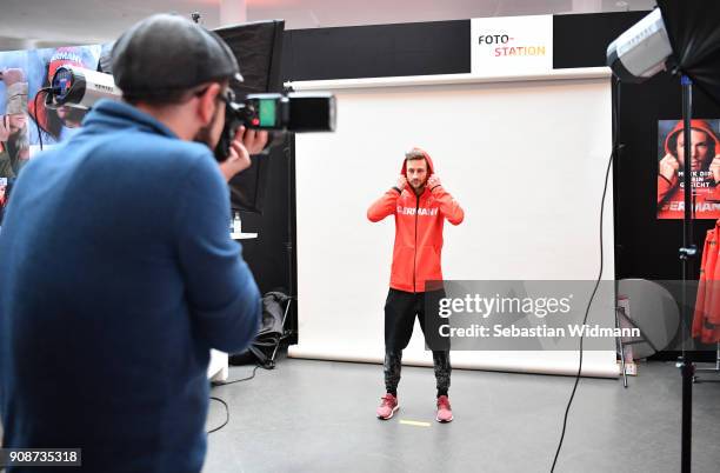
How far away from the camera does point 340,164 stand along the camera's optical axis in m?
4.55

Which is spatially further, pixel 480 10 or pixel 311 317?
pixel 480 10

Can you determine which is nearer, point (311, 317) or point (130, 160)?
point (130, 160)

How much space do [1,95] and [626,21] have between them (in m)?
5.29

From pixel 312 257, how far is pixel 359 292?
1.60 ft

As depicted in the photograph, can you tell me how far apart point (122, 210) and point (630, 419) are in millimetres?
3334

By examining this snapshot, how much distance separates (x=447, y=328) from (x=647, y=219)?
2.16m

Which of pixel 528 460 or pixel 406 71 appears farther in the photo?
pixel 406 71

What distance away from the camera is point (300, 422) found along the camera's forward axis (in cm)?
323

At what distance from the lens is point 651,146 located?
4.36 m

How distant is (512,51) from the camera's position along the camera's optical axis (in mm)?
4211

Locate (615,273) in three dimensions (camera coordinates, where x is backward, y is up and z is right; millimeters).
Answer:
(-4391, -292, 2016)

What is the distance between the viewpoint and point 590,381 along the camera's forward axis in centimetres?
397

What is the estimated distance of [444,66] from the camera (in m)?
4.60

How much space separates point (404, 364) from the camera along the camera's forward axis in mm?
4379

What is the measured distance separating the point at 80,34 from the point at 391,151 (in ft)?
20.0

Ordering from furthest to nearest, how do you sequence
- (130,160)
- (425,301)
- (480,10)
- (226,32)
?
(480,10), (425,301), (226,32), (130,160)

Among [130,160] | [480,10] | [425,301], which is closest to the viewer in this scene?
[130,160]

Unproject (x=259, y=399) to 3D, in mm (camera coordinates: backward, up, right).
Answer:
(-3641, -1064, -657)

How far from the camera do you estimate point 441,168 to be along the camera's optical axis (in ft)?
14.3

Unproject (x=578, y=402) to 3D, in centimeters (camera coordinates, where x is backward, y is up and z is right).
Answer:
(-354, -106, 139)

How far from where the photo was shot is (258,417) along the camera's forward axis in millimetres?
3330

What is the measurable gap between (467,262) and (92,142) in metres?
3.74
